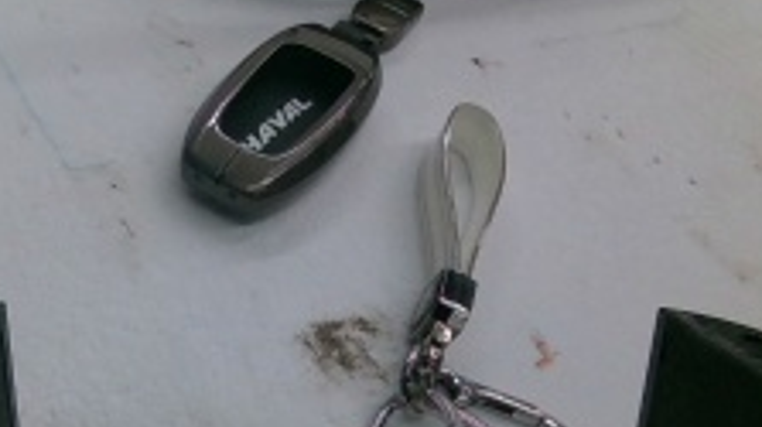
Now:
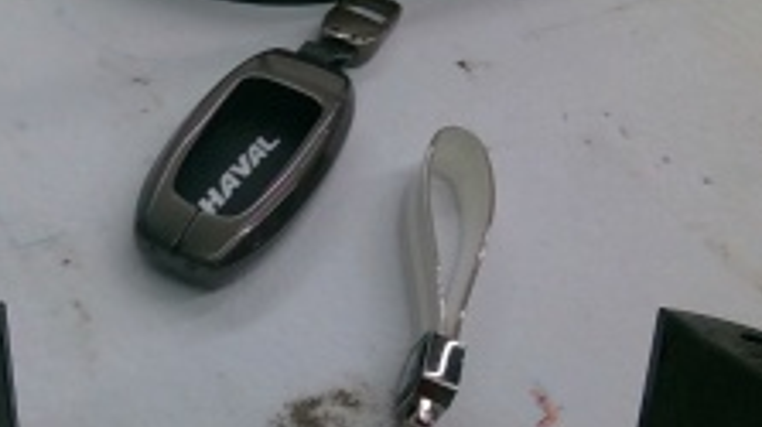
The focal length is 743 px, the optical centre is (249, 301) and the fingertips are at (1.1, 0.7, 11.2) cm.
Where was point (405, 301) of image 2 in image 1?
[420, 252]
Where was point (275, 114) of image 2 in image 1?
[308, 80]
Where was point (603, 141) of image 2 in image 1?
[600, 139]
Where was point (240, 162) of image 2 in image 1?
[277, 116]
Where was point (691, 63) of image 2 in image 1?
[682, 83]
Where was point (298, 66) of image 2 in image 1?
[332, 41]
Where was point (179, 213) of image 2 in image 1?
[223, 149]
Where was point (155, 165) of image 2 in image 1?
[200, 111]
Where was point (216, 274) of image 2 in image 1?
[254, 206]
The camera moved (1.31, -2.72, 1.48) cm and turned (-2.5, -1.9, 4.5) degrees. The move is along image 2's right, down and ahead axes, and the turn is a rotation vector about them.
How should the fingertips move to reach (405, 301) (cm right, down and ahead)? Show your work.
Match in image 1: (420, 252)
Lens distortion: small
Without the rotation = (420, 252) rotated by (2.5, 1.9, -4.5) degrees = (441, 204)
Disparity in y = 204 − 301 = -97 px
Pixels from centre = 204 − 301 = -97 px
Depth = (focal length × move down − pixels from centre × move ahead) ÷ disparity = (743 × (-2.72) − (-97) × 1.48) ÷ (-97) = (-2020.96 − (-143.56)) ÷ (-97) = -1877.4 ÷ (-97) = 19.4 cm
Right of the camera = (x − centre x) × depth ÷ focal length = (405 − 249) × 19.4 ÷ 743 = 4.1 cm
Down from the camera = (y − centre y) × depth ÷ focal length = (301 − 301) × 19.4 ÷ 743 = 0.0 cm
Offset = (right, down, depth) − fingertips = (4.1, 0.0, 19.4) − (1.1, 0.7, 11.2) = (3.0, -0.7, 8.2) cm
Is that point where the fingertips would close? no
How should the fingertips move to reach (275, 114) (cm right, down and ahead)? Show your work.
Match in image 1: (308, 80)
Lens distortion: small
Without the rotation = (308, 80) rotated by (2.5, 1.9, -4.5) degrees = (315, 39)
Disparity in y = 39 − 114 = -75 px
Pixels from centre = 39 − 301 = -262 px
Depth = (focal length × move down − pixels from centre × move ahead) ÷ disparity = (743 × (-2.72) − (-262) × 1.48) ÷ (-75) = (-2020.96 − (-387.76)) ÷ (-75) = -1633.2 ÷ (-75) = 21.8 cm
Right of the camera = (x − centre x) × depth ÷ focal length = (275 − 249) × 21.8 ÷ 743 = 0.8 cm
Down from the camera = (y − centre y) × depth ÷ focal length = (114 − 301) × 21.8 ÷ 743 = -5.5 cm
Offset = (right, down, depth) − fingertips = (0.8, -5.5, 21.8) − (1.1, 0.7, 11.2) = (-0.3, -6.2, 10.6) cm
Is that point where the fingertips would close? no
